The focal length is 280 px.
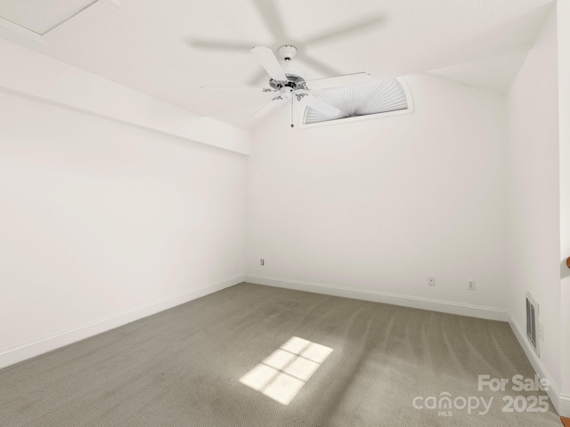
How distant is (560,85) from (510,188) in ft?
5.24

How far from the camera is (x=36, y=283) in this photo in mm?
2572

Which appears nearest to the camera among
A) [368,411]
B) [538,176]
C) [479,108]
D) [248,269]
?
[368,411]

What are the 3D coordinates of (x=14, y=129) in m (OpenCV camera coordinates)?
(-2.32, -0.72, 2.44)

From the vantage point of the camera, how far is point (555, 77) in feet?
6.06

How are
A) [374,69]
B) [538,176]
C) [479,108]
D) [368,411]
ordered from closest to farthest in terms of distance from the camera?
[368,411]
[538,176]
[374,69]
[479,108]

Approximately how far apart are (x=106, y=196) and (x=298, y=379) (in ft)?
8.83

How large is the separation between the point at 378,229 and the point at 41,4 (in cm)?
396

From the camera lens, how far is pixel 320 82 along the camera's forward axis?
234 cm

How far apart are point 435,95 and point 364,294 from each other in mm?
2815

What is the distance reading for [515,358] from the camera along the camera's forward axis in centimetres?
245

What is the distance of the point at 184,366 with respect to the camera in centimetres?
237

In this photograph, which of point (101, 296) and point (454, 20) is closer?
point (454, 20)

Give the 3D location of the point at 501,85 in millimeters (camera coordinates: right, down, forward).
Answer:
(2373, -1399, 3107)

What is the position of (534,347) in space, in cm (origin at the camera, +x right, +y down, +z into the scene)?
(202, 108, 230)

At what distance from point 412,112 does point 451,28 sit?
1783 millimetres

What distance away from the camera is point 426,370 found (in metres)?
2.30

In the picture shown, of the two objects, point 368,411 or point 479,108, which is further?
point 479,108

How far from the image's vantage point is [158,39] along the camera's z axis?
2.32 m

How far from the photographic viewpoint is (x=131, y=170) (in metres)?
3.36

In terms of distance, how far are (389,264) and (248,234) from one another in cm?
249

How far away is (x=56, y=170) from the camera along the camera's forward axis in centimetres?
270

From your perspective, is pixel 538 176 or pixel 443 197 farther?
pixel 443 197
